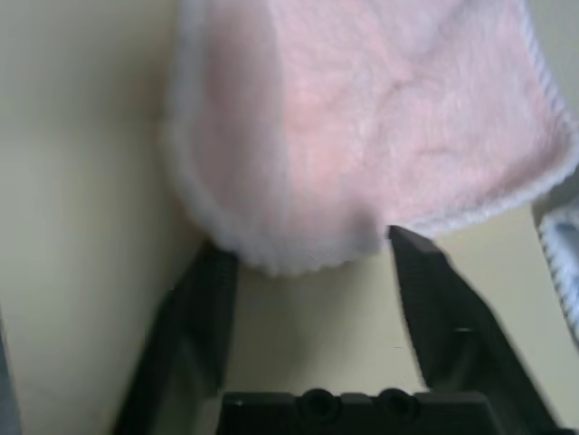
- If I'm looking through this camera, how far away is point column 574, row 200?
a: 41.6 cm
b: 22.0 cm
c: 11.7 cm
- b: 22.0 cm
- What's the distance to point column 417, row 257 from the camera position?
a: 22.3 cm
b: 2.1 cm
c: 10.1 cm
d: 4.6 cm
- c: 10.1 cm
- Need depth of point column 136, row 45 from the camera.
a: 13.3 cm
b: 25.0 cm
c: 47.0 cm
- a: 13.3 cm
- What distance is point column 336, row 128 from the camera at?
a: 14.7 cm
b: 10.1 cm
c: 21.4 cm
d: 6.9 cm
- a: 14.7 cm
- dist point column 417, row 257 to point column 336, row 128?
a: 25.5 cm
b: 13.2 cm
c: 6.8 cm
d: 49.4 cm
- c: 6.8 cm
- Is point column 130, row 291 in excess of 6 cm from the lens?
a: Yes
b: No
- a: Yes
